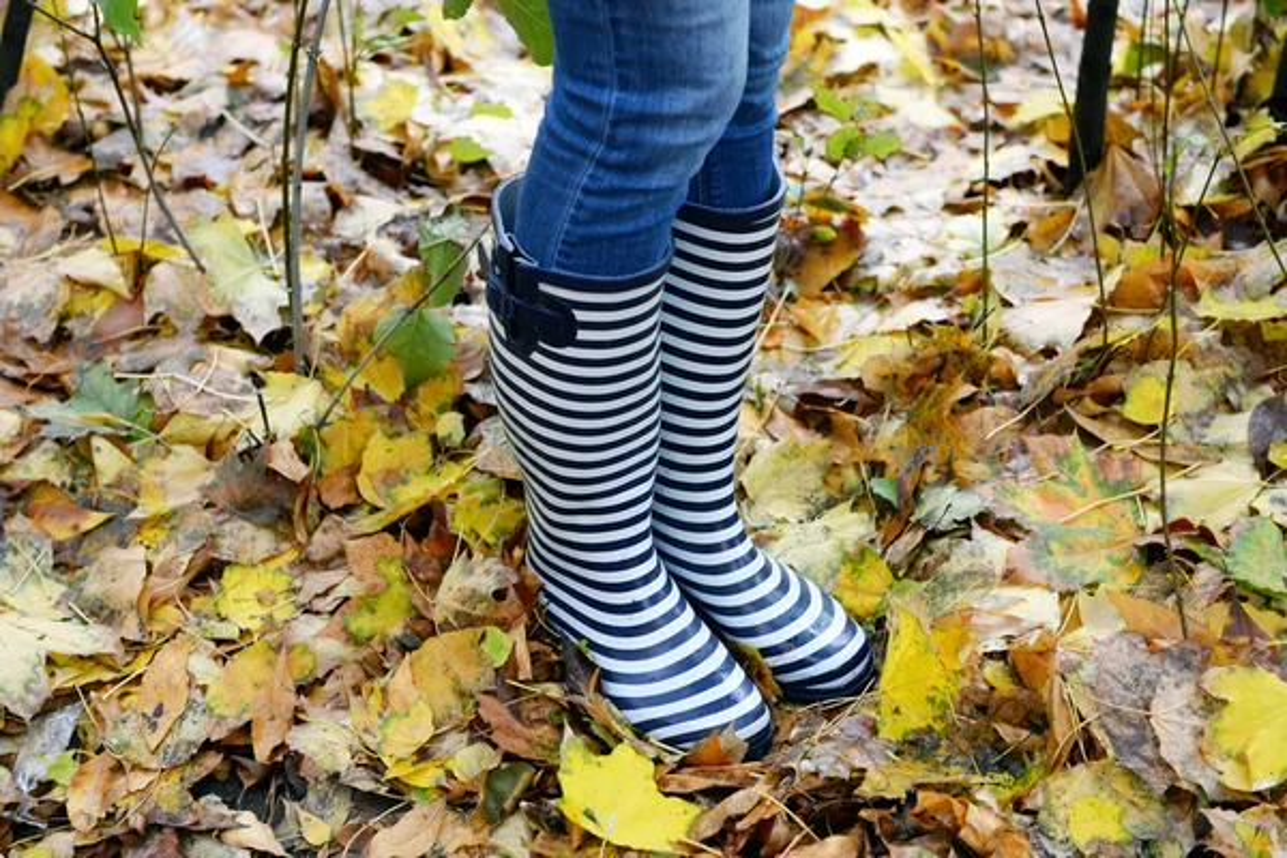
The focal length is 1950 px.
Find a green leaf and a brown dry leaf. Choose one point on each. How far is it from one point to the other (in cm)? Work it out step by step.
Green leaf: pixel (93, 408), depth ≈ 156.1 cm
Brown dry leaf: pixel (1125, 704), depth ≈ 127.2 cm
Offset in the image plane ≈ 78.0 cm
Depth offset = 156.1 - 127.2 = 28.9 cm
Distance = √(offset in the image plane² + depth offset²) = √(78.0² + 28.9²) = 83.2 cm
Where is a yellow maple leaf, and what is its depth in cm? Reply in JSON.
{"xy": [912, 681], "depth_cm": 129.6}
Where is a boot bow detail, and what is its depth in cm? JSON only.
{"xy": [524, 303], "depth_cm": 119.8}
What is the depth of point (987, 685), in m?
1.317
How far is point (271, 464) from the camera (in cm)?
148.0
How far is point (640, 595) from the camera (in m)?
1.333
